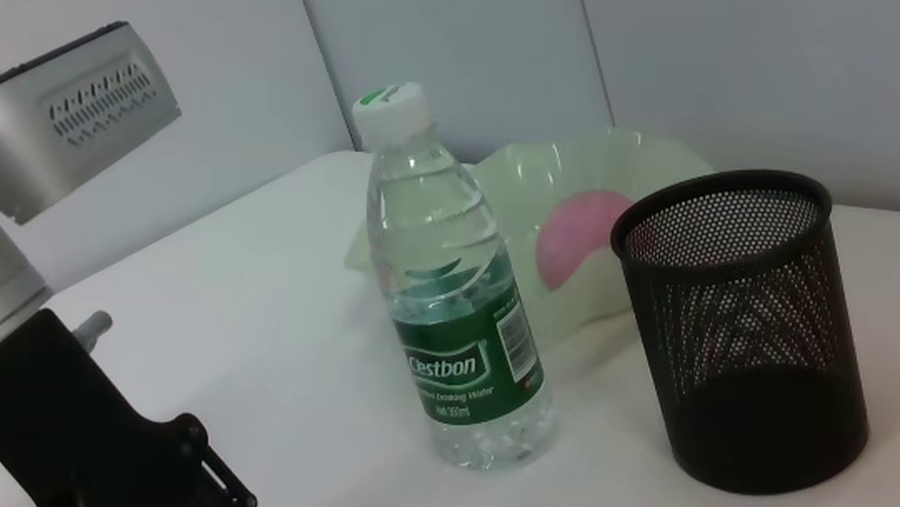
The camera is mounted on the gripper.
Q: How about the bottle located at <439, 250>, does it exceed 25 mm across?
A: Yes.
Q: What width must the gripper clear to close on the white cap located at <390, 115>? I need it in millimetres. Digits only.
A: 32
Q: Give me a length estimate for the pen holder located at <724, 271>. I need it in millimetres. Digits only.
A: 129
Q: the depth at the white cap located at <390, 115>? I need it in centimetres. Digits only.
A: 41.5
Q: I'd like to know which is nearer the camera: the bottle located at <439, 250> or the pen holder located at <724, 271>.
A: pen holder
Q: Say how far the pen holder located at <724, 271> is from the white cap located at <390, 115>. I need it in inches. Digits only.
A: 5.7
